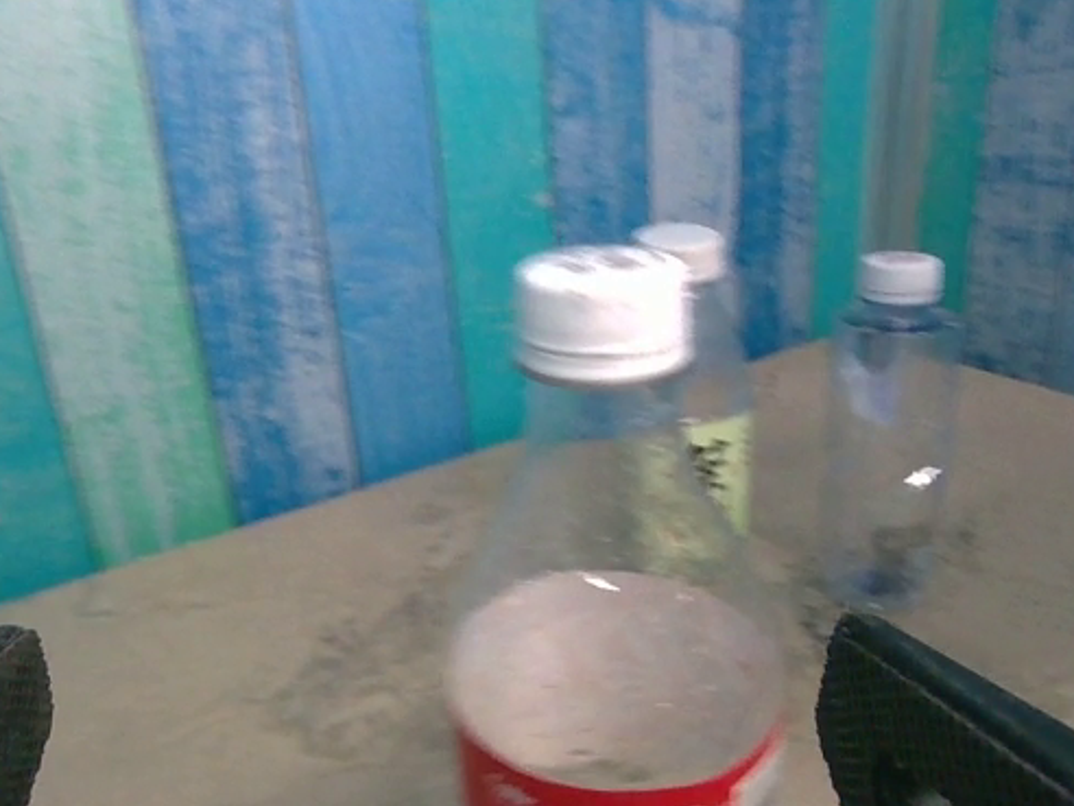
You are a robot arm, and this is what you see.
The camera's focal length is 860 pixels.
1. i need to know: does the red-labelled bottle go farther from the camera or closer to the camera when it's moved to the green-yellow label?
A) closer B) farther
B
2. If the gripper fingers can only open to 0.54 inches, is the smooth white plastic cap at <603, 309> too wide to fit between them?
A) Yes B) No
A
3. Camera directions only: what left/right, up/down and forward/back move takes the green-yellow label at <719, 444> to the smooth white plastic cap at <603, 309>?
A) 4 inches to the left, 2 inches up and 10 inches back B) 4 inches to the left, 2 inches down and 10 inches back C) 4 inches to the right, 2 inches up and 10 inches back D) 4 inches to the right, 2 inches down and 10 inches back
A
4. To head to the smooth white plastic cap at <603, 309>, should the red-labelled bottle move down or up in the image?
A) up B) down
A
